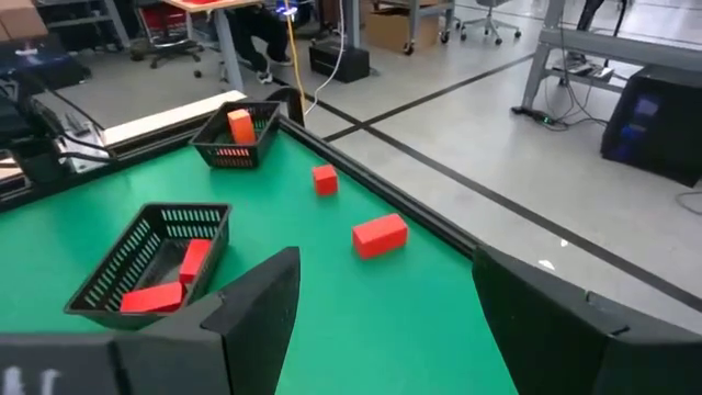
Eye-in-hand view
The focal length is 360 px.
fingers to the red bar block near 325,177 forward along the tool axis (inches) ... 15.3
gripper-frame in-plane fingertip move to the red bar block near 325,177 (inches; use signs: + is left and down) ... +2.0, +3.6
